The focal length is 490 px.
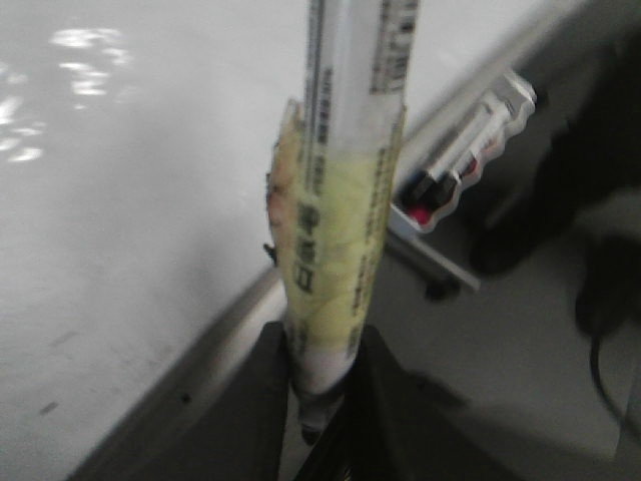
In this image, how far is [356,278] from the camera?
0.083m

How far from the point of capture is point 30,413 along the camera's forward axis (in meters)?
0.119

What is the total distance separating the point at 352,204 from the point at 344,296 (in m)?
0.019

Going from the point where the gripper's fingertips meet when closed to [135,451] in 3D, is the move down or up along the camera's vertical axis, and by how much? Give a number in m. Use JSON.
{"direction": "down", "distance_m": 0.032}

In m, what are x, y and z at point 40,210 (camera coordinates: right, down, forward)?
(-0.063, -0.002, 0.112)

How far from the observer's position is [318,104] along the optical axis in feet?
0.220

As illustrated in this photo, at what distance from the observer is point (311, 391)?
99mm

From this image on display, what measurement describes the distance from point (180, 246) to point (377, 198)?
0.081 metres

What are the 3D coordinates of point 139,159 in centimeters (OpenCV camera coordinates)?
(-4.6, -1.5, 12.5)

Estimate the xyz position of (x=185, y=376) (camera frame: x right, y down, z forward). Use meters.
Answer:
(-0.041, 0.047, 0.149)

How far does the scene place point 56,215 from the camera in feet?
0.375

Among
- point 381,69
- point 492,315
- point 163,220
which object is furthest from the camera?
point 492,315

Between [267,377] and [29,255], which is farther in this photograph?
[29,255]

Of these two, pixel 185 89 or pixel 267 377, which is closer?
pixel 267 377

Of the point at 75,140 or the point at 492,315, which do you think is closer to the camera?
the point at 75,140

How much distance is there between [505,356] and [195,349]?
953 mm

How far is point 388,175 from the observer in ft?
0.245

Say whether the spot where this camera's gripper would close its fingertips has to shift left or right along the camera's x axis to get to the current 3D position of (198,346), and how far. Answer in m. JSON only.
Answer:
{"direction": "left", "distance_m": 0.037}

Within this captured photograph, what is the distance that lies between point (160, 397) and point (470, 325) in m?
0.914

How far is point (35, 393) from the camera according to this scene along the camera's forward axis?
0.392 feet

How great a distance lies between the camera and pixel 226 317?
15.6 centimetres

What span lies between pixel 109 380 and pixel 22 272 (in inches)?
1.52

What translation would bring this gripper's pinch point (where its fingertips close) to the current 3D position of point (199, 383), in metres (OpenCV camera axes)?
(-0.037, 0.017, 0.035)

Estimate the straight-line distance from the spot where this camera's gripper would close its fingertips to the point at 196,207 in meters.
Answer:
0.056

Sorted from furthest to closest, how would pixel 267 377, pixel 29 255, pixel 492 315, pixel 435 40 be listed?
pixel 492 315 > pixel 435 40 > pixel 29 255 > pixel 267 377

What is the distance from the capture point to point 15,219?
0.357ft

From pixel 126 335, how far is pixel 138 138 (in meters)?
0.052
